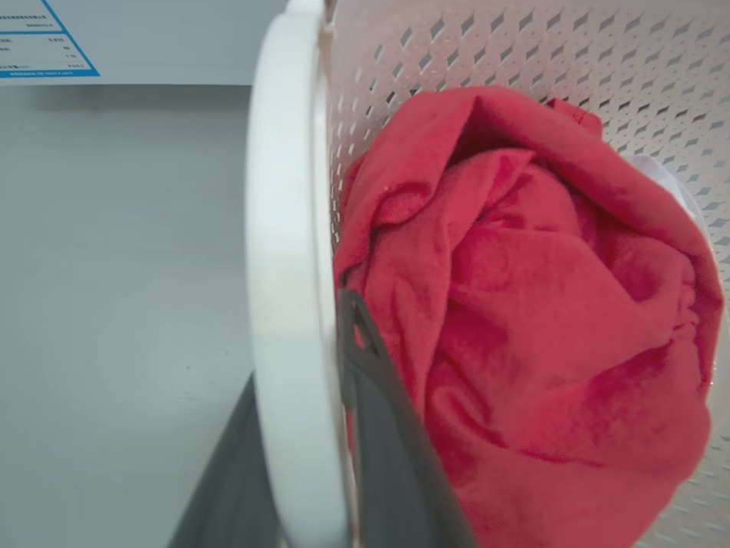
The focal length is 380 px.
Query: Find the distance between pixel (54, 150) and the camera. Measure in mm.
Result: Looks like 204 millimetres.
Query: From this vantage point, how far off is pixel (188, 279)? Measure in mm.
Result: It's about 209 millimetres away.
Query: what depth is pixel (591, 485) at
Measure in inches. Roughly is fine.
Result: I'd say 4 inches.
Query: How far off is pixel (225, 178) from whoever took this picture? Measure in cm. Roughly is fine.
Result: About 22 centimetres from the camera.
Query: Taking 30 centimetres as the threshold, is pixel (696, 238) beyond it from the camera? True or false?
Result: False
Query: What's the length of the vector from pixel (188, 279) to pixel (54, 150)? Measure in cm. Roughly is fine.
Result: 11 centimetres
